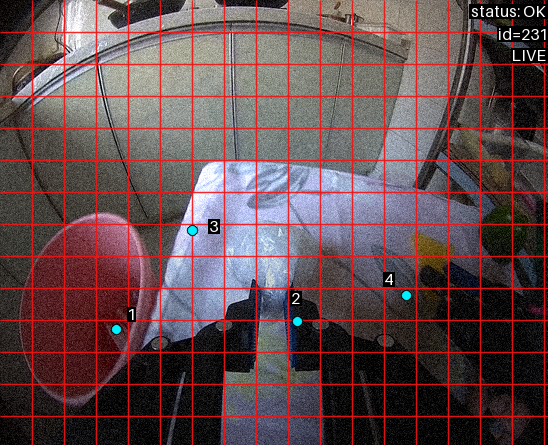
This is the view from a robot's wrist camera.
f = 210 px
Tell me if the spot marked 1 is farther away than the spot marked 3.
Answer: Yes.
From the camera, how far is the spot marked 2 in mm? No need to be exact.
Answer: 82
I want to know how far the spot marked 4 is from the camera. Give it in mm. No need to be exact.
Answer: 164
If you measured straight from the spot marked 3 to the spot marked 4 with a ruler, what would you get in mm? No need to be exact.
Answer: 213
